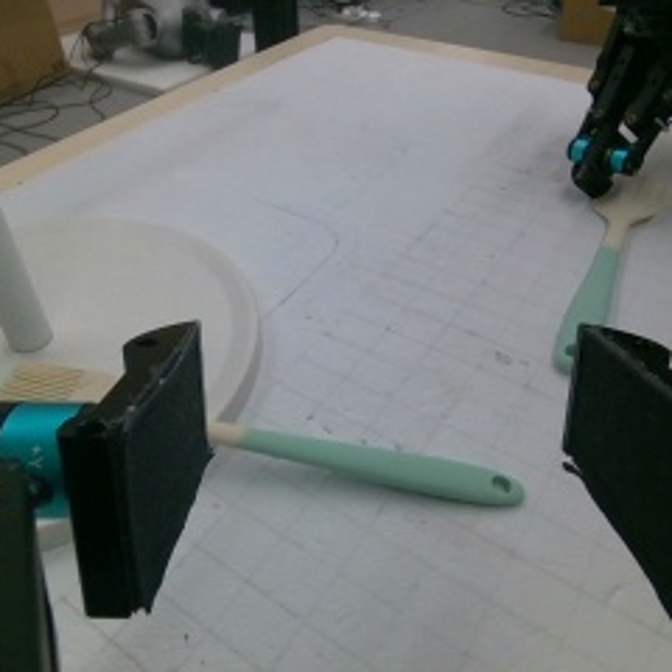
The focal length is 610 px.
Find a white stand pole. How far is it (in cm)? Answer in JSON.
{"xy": [21, 320], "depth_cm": 26.2}
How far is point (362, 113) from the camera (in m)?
0.50
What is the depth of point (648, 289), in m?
0.32
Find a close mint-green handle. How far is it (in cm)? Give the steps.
Location: (449, 480)
Endpoints: (243, 438), (523, 494)
Apparent size = √((523 - 243)² + (494 - 438)²) = 286 px
Actual size ≈ 10.6 cm
Depth = focal length · actual size / apparent size = 610 · 10.6 / 286 = 22.6 cm
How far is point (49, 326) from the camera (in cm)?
27.8
